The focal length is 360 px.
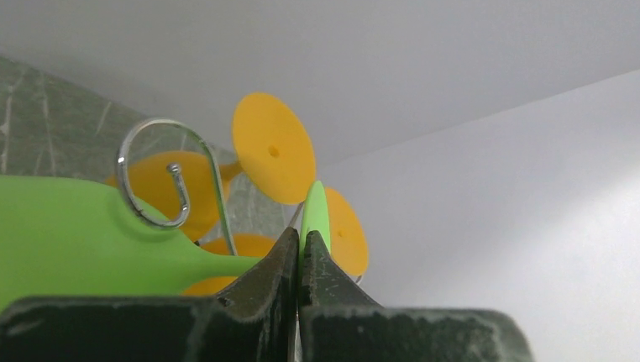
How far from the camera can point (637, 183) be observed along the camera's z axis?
675 millimetres

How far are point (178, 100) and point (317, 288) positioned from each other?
56.1 centimetres

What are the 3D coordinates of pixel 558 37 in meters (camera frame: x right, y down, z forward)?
(0.378, -0.227, 0.576)

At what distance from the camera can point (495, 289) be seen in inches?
29.01

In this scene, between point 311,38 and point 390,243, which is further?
point 390,243

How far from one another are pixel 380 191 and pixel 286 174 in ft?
2.21

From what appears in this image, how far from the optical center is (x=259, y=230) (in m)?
0.80

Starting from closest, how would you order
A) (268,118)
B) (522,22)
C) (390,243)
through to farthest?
(268,118)
(522,22)
(390,243)

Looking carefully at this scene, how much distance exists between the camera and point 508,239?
0.74 meters

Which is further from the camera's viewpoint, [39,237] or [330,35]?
[330,35]

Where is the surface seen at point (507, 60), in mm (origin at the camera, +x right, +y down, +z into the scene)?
(317, -203, 615)

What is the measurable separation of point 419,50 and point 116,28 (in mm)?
409

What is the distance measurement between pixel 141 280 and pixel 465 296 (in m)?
0.75

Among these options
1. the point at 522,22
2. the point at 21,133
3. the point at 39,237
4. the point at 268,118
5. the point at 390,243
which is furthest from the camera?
the point at 390,243

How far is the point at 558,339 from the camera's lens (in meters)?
0.68

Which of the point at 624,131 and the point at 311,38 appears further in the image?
the point at 624,131

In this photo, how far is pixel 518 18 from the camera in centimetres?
51.8

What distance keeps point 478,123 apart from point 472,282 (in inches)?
13.80

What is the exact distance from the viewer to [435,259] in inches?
31.43

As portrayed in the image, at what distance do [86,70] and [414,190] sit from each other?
669 millimetres

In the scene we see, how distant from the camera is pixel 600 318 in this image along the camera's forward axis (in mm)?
655

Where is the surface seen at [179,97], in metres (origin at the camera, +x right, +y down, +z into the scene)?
(-0.220, -0.130, 0.569)

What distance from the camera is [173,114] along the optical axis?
61.0cm
